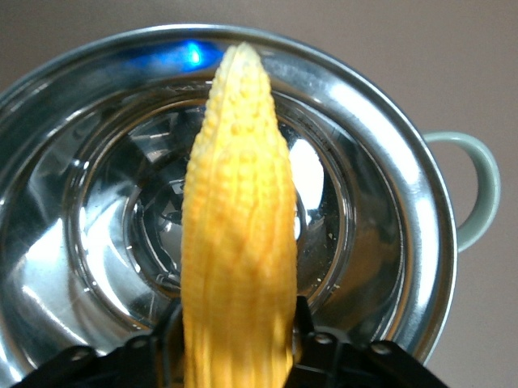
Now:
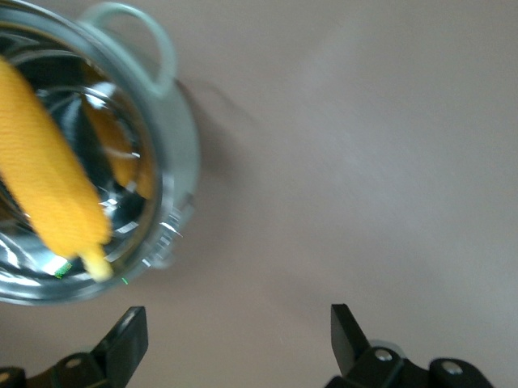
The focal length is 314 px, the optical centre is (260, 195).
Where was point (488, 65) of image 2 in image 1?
out of view
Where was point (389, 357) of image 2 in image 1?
on the gripper
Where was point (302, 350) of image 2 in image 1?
out of view
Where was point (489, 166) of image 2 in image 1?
out of view
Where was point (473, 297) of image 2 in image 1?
out of view
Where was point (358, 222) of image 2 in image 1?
[450, 375]
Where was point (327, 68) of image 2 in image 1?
[500, 220]
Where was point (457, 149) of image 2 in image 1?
out of view
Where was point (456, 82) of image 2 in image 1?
out of view
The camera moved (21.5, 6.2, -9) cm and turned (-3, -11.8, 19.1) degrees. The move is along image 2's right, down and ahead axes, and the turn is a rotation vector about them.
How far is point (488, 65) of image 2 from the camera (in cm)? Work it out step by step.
Same point in image 1: out of view, so can't triangulate
Depth by eye: about 34.5 cm
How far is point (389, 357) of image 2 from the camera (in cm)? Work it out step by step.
Same point in image 1: it moves with the camera, so can't triangulate
Depth by eye: about 10.2 cm
